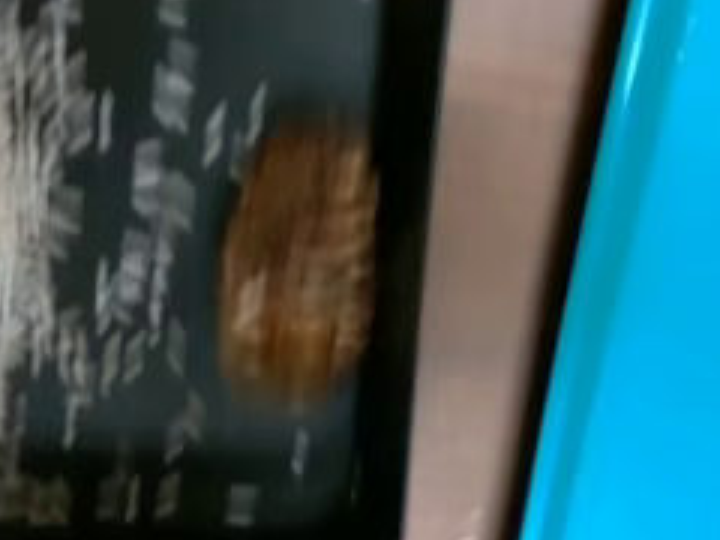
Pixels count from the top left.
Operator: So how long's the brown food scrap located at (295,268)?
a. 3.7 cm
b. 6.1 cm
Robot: b. 6.1 cm
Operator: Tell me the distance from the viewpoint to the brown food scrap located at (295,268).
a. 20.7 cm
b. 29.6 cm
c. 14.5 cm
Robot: a. 20.7 cm
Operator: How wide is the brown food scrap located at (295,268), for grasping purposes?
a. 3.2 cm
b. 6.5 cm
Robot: a. 3.2 cm
